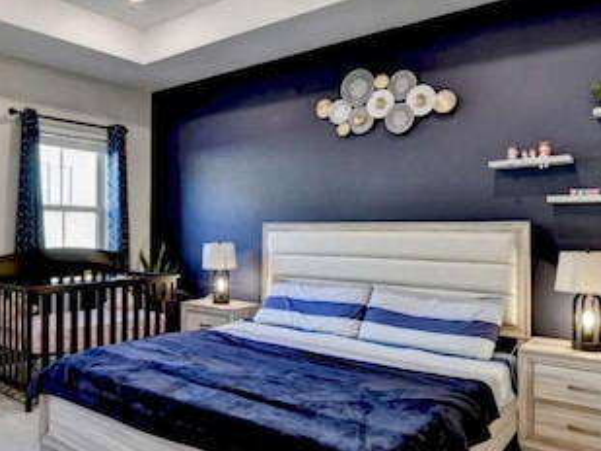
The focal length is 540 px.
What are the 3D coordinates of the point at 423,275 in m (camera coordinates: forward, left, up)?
(3.90, -0.82, -0.34)

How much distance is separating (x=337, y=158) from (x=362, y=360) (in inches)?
76.0

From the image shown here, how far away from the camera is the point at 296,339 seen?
350 centimetres

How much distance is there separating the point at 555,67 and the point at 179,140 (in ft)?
11.5

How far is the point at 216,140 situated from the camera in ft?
17.5

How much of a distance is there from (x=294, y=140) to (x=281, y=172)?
0.98 feet

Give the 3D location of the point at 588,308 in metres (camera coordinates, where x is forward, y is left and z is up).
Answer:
(3.32, -1.60, -0.47)

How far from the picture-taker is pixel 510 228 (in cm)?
366

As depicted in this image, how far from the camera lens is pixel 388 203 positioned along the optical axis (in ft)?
14.1

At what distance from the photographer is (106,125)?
17.2ft

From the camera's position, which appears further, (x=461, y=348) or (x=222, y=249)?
(x=222, y=249)

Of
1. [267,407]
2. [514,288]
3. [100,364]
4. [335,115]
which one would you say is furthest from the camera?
[335,115]

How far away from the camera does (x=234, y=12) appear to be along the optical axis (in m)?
4.12

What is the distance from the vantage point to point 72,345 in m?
3.99

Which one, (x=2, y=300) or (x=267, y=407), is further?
(x=2, y=300)

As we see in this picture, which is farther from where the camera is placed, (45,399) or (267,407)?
(45,399)

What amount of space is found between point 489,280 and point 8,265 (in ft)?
12.3

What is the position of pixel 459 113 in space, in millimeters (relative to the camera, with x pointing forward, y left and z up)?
(3987, -1085, 780)

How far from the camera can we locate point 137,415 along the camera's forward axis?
2436 millimetres

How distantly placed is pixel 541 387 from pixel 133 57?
12.9 ft

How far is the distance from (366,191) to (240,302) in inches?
61.3

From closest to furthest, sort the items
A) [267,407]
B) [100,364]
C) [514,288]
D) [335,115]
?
1. [267,407]
2. [100,364]
3. [514,288]
4. [335,115]

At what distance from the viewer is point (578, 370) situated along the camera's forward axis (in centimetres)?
313
